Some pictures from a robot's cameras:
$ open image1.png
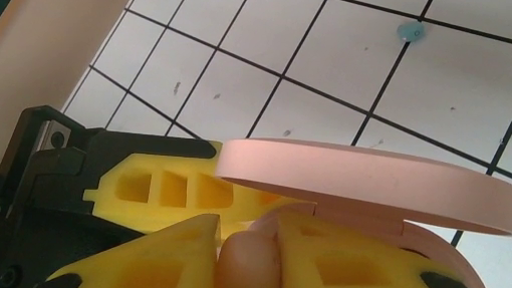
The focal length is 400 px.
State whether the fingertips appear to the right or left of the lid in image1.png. left
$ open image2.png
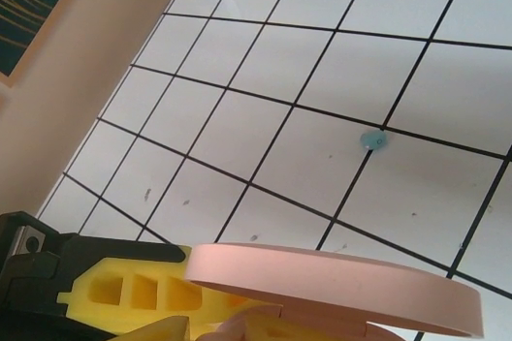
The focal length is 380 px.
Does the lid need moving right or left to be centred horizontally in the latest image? left
